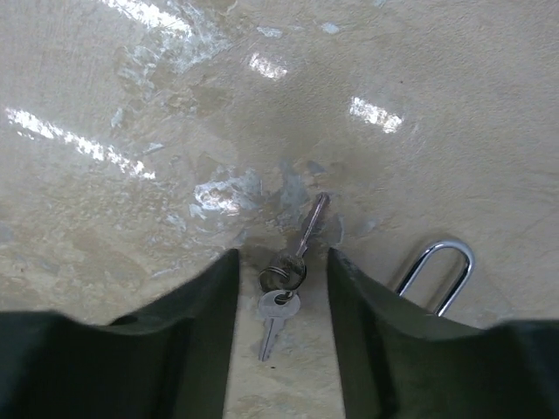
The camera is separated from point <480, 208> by 14 cm.
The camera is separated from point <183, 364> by 7 cm.
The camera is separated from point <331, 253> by 15 cm.
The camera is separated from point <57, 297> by 17 cm.
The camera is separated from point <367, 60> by 13 cm.
